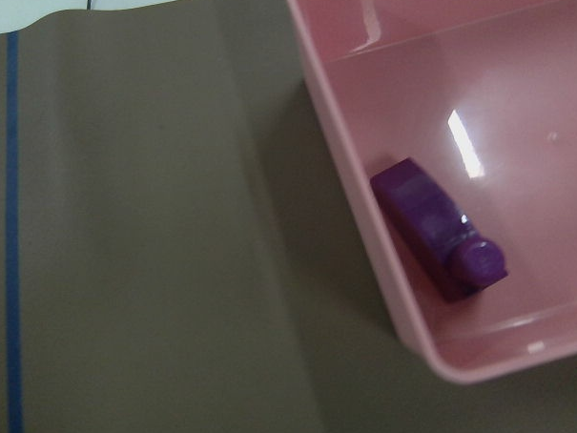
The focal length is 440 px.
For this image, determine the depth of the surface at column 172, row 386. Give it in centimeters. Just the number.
28.9

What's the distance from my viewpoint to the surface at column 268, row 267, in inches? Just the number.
12.0

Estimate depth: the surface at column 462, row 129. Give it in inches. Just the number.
12.6

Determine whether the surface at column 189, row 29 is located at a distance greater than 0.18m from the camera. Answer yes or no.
yes

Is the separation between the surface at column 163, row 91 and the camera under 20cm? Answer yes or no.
no

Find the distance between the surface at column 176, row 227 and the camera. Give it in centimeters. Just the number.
31.7

